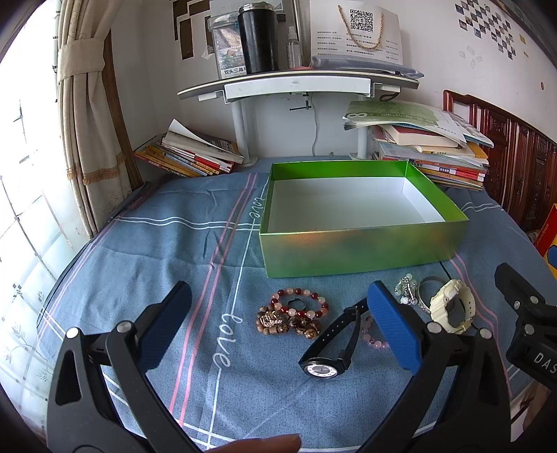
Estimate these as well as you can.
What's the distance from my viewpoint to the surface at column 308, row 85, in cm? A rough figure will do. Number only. 29
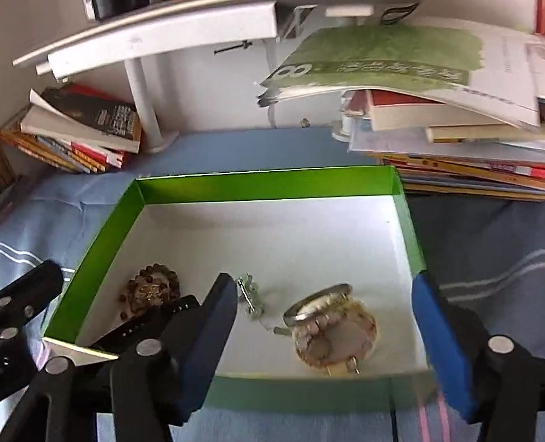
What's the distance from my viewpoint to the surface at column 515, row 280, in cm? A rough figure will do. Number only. 25
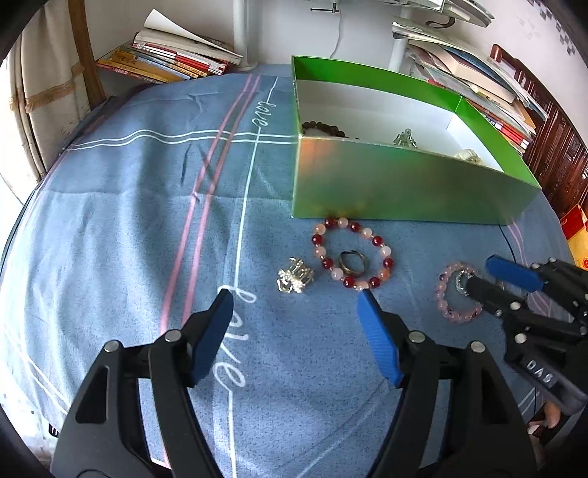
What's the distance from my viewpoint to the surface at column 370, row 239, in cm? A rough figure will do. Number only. 17
